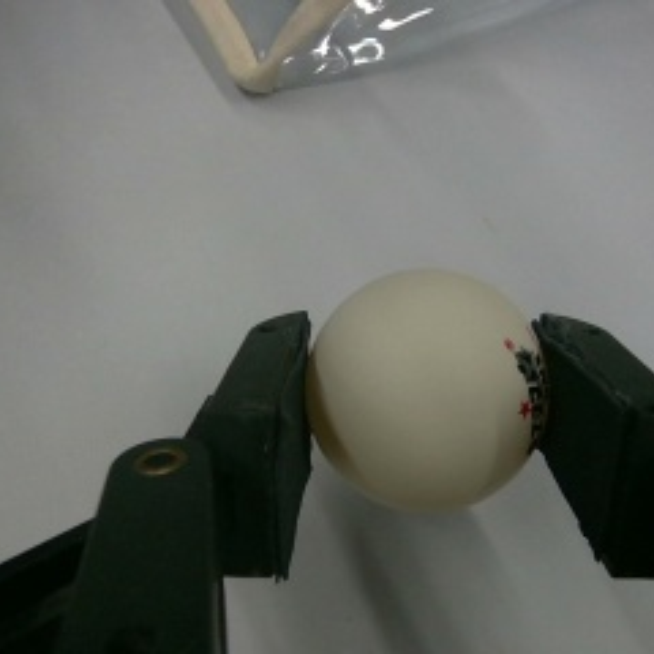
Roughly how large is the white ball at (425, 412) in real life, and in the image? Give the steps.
Physical span ≈ 3.1 cm
Edge pixels: (425, 271), (425, 508)
Apparent span = 508 − 271 = 237 px
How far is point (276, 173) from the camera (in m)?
0.16
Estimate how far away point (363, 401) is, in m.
0.07
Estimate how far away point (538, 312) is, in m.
0.15
